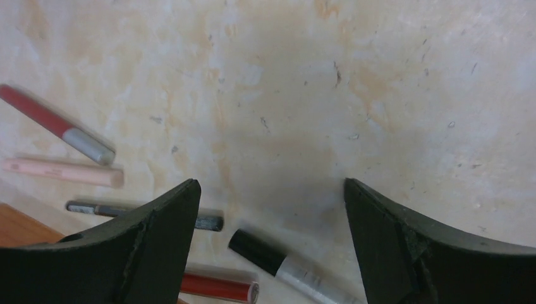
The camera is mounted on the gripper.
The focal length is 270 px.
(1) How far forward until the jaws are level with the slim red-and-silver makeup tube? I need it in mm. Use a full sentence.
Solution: Moving straight along its axis, the tool tip reaches the level of the slim red-and-silver makeup tube after 50 millimetres.
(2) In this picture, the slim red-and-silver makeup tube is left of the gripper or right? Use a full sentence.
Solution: Relative to my fingers, the slim red-and-silver makeup tube is on my left.
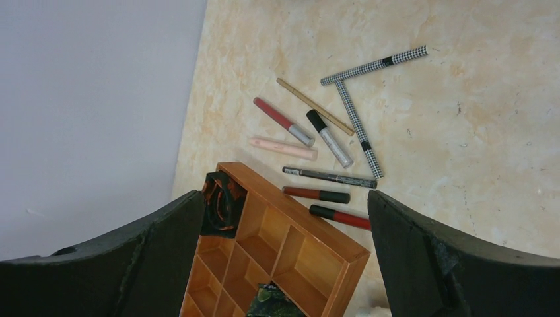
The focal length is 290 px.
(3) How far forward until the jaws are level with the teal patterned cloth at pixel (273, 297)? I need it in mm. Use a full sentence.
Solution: Moving straight along its axis, the tool tip reaches the level of the teal patterned cloth after 13 millimetres.
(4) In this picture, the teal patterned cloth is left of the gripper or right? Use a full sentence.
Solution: Relative to my fingers, the teal patterned cloth is on my left.
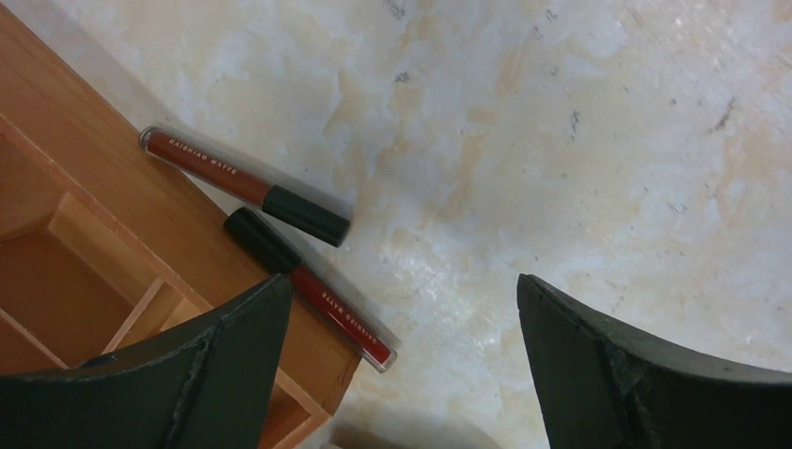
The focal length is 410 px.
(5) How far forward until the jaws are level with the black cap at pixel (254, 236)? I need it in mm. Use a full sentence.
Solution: Moving straight along its axis, the tool tip reaches the level of the black cap at pixel (254, 236) after 36 millimetres.
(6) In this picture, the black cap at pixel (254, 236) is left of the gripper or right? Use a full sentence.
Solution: Relative to my fingers, the black cap at pixel (254, 236) is on my left.
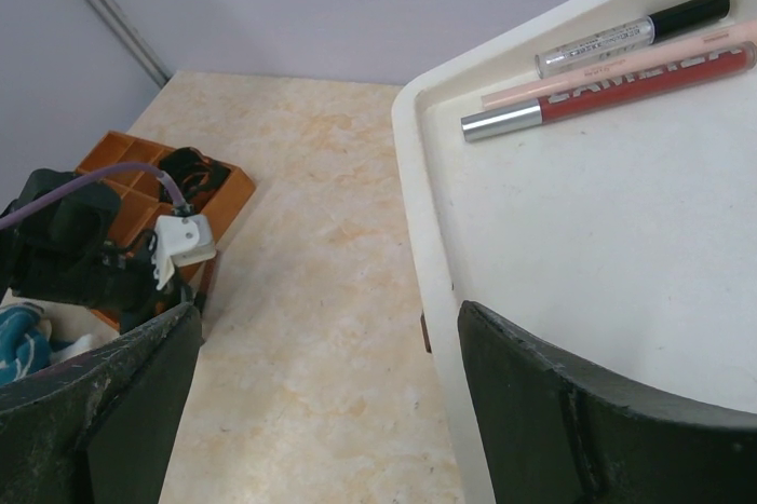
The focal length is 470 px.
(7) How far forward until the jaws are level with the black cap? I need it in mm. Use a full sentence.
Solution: Moving straight along its axis, the tool tip reaches the level of the black cap after 161 millimetres.
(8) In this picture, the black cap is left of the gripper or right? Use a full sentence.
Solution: Relative to my fingers, the black cap is on my right.
